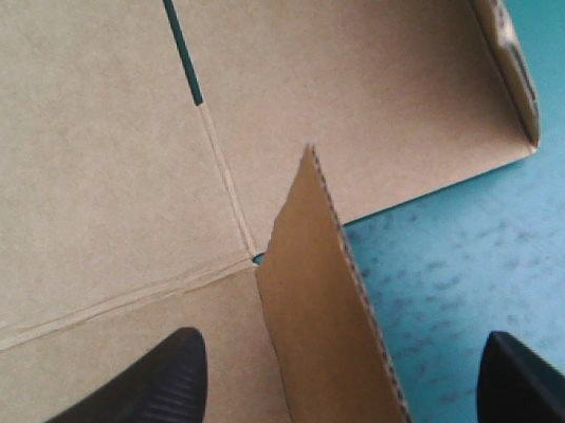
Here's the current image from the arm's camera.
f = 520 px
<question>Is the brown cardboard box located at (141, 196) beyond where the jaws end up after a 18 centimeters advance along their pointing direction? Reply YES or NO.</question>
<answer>NO</answer>
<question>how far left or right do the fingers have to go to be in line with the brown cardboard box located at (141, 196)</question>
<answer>7.4 centimeters to the left</answer>
